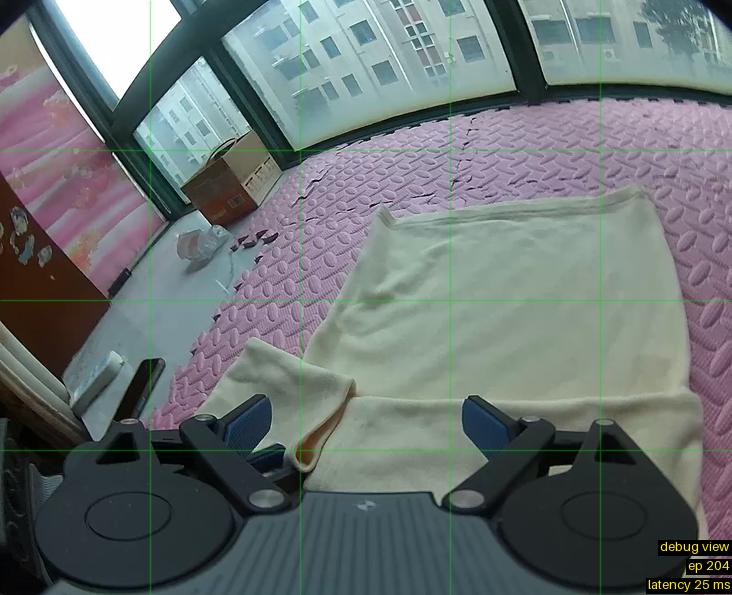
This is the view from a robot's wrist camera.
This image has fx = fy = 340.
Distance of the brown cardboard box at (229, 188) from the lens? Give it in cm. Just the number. 64.7
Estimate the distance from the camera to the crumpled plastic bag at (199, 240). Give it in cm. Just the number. 59.9
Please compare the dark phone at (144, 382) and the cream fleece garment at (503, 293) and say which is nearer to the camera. cream fleece garment
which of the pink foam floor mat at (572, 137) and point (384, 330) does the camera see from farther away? pink foam floor mat at (572, 137)
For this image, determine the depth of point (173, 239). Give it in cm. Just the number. 93.7
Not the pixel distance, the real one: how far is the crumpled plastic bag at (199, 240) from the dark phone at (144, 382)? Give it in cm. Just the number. 31.3
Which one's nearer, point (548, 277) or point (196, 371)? point (548, 277)
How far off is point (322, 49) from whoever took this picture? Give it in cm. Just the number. 53.9
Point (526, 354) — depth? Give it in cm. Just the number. 19.0
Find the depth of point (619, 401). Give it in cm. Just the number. 13.0
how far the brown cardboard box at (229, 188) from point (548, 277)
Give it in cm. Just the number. 64.9
